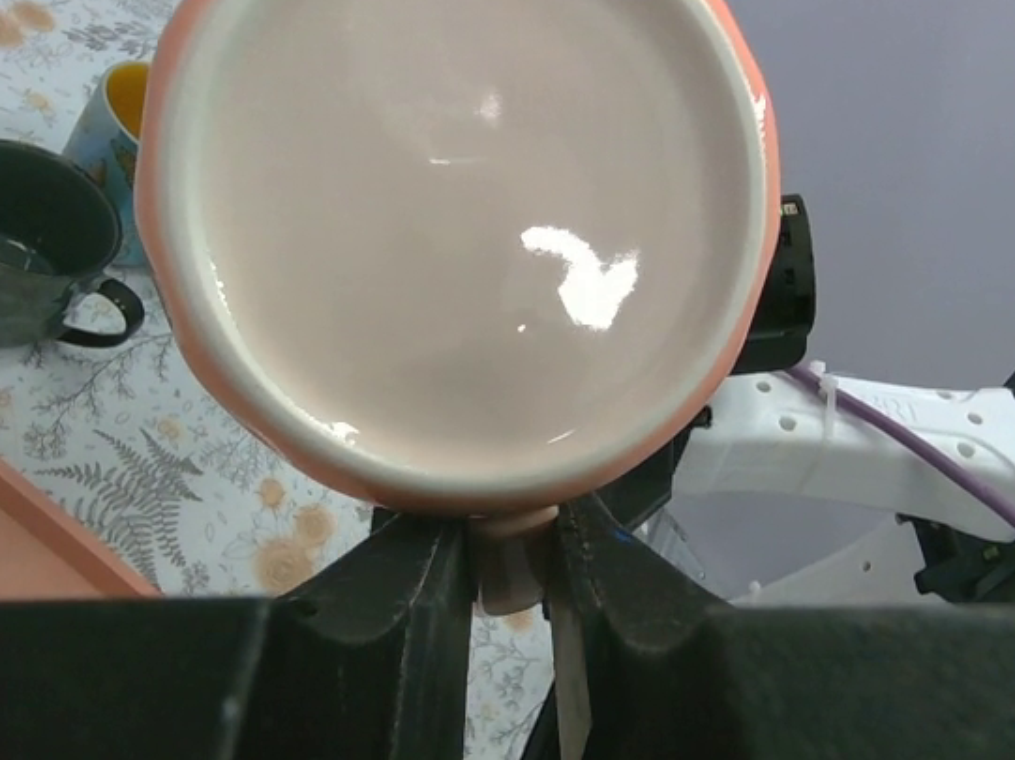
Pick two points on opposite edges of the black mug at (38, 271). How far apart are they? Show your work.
True span ≈ 11.1 cm
Edge pixels: (38, 147), (38, 340)
Span in pixels = 340 - 147 = 193 px
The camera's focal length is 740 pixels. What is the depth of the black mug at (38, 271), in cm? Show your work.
Depth = focal length · true span / span in pixels = 740 · 11.1 / 193 = 42.6 cm
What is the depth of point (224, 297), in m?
0.085
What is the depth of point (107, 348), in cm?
44.0
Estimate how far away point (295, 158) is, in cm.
8.2
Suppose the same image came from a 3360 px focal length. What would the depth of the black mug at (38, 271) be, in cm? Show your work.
Depth = focal length · true span / span in pixels = 3360 · 11.1 / 193 = 193.2 cm
